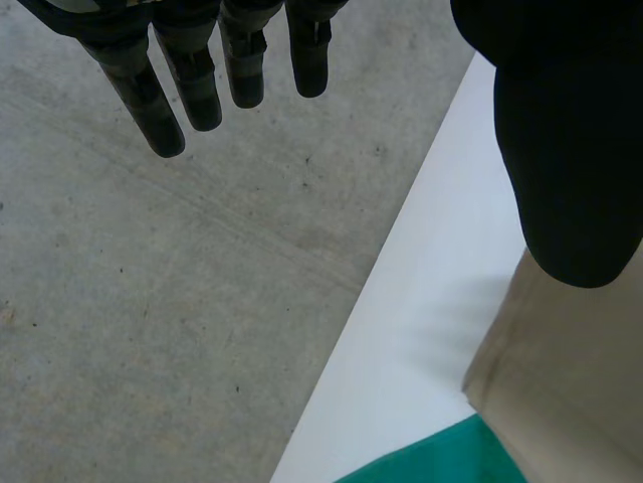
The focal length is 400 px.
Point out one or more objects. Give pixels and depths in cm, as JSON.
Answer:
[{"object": "shorts", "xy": [573, 381], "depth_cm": 19.1}]

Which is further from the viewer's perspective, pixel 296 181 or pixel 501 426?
pixel 296 181

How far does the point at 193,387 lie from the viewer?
0.542 m

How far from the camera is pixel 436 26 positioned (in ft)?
2.253

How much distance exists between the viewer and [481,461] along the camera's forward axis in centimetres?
21.6

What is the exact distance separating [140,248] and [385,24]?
0.535 m

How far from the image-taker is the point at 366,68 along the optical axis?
648 millimetres

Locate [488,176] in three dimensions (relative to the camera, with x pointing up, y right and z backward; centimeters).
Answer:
(6.7, 16.4, -38.8)

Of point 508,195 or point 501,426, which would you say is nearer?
point 501,426

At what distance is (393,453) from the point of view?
0.293m

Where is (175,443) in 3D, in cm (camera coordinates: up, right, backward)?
(-26.8, -19.9, -53.0)

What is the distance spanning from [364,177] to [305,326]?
24.9 cm

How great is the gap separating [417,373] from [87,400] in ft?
1.439

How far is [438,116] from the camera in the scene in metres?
0.669

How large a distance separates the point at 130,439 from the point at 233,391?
144 millimetres

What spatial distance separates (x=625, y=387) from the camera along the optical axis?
167 millimetres

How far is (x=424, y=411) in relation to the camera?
0.952 ft
